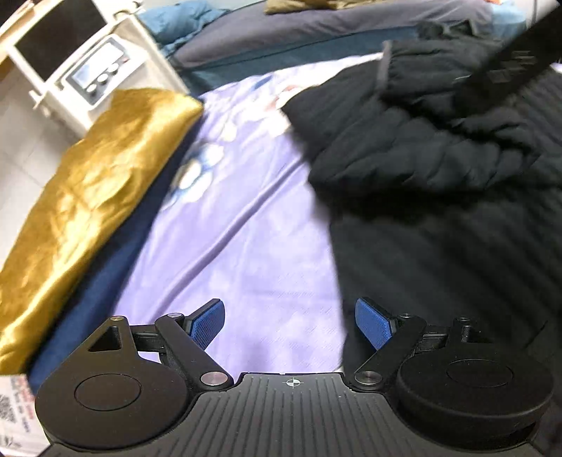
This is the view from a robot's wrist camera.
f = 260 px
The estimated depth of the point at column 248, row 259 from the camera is 0.267 meters.
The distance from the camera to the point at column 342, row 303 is 0.210 meters.
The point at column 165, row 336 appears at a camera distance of 0.084 meters.
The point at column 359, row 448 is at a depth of 0.039 meters.
